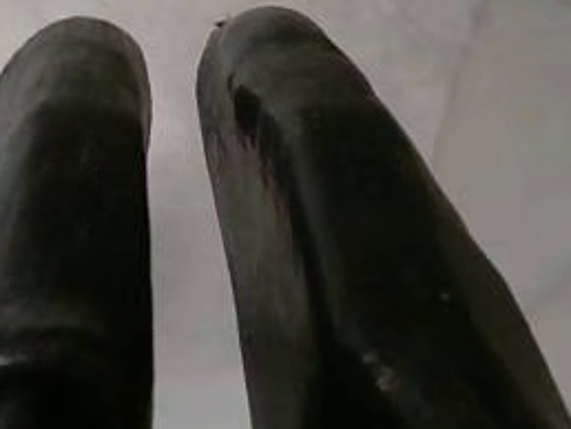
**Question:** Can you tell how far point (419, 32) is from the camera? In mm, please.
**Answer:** 698 mm

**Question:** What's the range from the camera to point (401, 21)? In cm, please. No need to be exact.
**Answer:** 69 cm

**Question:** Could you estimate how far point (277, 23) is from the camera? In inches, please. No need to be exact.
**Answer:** 3 in

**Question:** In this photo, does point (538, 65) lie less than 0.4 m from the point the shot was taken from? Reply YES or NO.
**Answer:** NO

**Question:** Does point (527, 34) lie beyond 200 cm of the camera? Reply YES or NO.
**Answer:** NO

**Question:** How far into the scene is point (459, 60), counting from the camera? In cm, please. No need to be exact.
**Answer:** 71 cm

